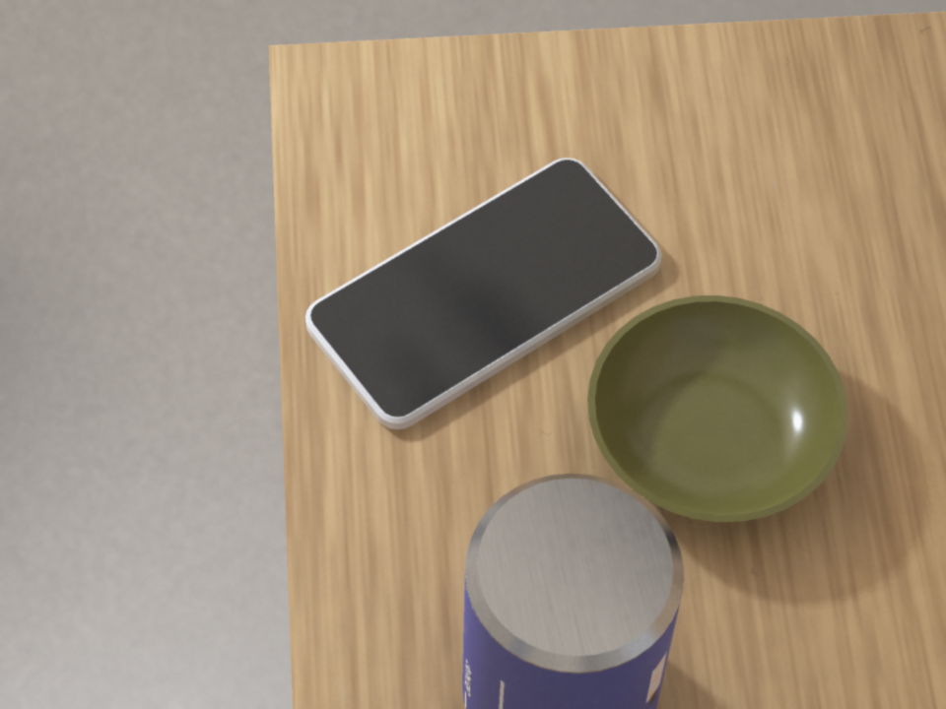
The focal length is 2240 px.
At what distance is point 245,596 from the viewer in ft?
5.955

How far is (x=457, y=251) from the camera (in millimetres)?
939

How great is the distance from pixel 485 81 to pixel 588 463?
0.196 meters

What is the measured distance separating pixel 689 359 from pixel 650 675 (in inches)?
7.21

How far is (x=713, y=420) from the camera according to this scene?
0.904m

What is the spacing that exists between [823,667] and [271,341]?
113.5 centimetres

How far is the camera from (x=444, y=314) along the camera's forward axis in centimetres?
92.3

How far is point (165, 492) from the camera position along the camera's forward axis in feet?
6.110

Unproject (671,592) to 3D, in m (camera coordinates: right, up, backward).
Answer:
(0.066, -0.080, -0.749)

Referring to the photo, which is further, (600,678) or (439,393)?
(439,393)

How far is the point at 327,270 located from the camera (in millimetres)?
943

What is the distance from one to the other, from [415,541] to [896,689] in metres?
0.193

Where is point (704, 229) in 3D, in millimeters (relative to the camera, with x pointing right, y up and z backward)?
(99, 53, -956)

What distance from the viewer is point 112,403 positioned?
1.905 meters

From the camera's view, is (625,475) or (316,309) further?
(316,309)

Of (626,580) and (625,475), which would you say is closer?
(626,580)

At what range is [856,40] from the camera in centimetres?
101.0
